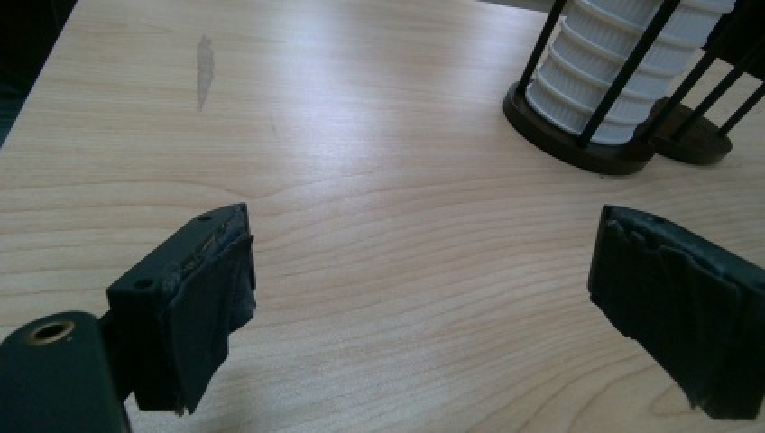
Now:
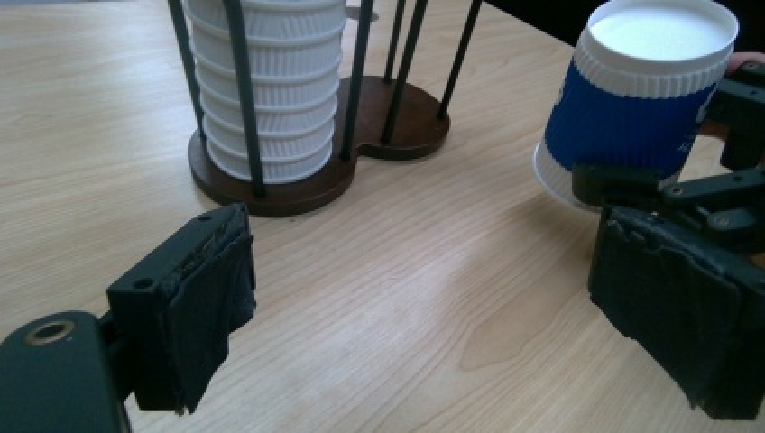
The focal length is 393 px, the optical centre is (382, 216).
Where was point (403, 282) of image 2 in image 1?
hidden
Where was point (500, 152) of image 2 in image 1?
out of view
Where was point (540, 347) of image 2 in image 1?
out of view
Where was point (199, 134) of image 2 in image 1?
[516, 88]
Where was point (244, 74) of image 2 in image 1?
[659, 23]
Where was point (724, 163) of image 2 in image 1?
out of view
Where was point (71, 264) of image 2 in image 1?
[438, 151]
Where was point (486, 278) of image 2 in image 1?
out of view
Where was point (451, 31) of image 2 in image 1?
hidden
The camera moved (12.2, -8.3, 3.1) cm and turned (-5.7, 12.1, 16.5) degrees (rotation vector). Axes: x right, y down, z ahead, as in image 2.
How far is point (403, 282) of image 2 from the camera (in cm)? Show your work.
Match in image 1: hidden, so can't triangulate
Estimated depth ~ 21.5 cm
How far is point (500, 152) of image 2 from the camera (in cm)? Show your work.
Match in image 1: out of view, so can't triangulate
Estimated depth ~ 32.3 cm
